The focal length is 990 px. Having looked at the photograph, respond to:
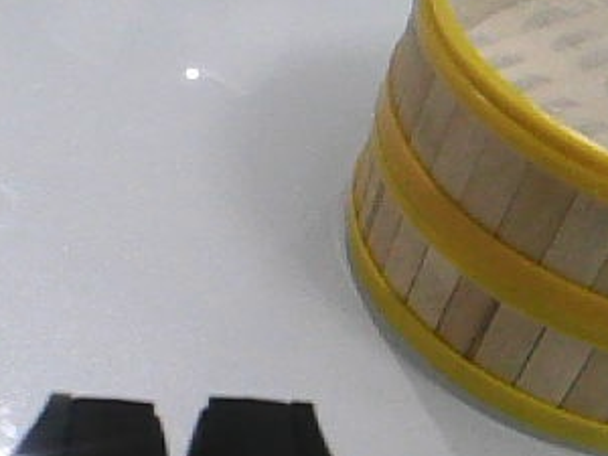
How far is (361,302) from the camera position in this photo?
43.9 cm

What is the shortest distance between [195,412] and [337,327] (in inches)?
3.08

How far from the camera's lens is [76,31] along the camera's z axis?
54.5 centimetres

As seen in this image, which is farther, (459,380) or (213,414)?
(459,380)

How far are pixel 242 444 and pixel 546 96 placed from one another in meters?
0.332

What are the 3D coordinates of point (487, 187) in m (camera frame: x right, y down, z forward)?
(0.064, -0.014, 0.362)

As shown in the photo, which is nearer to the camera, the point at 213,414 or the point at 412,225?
the point at 213,414

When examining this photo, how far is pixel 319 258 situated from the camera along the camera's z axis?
0.453m

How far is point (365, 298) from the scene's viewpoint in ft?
1.447

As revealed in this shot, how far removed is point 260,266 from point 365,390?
76 millimetres

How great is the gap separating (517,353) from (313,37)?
25.9cm

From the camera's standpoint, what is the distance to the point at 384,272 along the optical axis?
1.406 ft

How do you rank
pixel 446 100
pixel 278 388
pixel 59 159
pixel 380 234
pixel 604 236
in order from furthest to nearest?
pixel 59 159
pixel 380 234
pixel 278 388
pixel 446 100
pixel 604 236

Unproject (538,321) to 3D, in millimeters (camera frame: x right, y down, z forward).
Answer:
(84, 34, 375)

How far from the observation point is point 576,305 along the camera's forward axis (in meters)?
0.362

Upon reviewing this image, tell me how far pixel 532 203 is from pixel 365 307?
0.358 ft

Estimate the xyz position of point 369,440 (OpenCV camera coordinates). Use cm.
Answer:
(2.5, 8.2, 38.8)

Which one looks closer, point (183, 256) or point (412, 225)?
point (412, 225)

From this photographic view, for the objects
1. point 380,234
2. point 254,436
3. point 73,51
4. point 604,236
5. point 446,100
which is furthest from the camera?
point 73,51

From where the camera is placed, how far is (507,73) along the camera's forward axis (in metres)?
0.417

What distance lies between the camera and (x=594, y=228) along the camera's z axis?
13.37 inches

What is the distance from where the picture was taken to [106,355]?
1.284 feet

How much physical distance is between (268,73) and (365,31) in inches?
3.08
